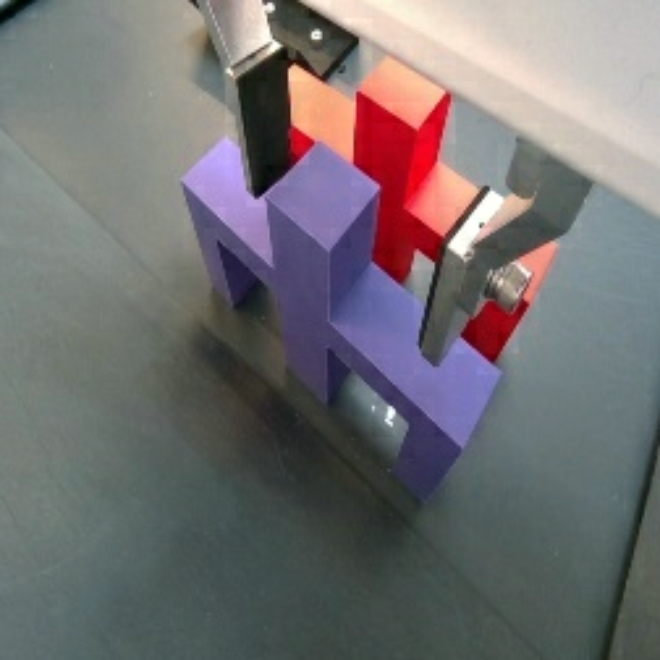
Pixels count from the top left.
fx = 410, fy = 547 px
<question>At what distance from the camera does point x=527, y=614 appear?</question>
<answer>18.8 centimetres.</answer>
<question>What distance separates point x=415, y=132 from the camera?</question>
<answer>16.4 centimetres.</answer>
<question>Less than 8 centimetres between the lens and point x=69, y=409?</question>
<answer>No.</answer>
